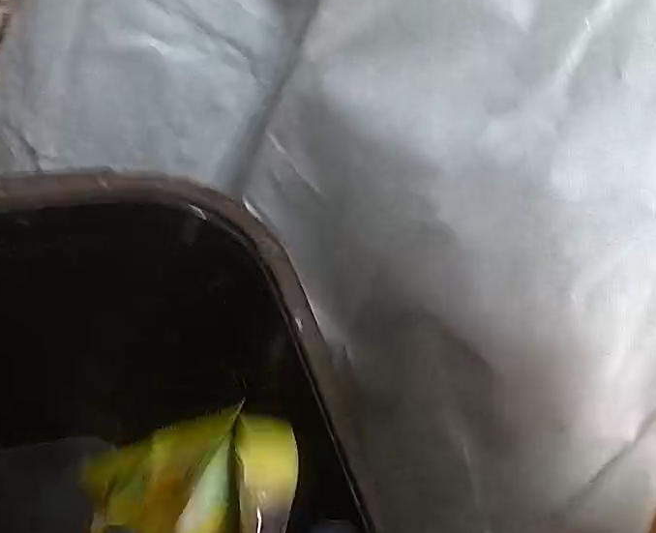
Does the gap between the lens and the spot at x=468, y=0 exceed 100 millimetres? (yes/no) Yes.
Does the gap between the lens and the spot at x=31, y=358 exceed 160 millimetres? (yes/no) Yes.
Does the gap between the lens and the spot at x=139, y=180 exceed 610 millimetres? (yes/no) No.
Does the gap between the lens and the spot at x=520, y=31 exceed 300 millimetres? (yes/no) No.
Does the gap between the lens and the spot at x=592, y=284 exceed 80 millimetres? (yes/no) Yes.
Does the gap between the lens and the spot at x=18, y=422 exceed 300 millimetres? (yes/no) Yes.
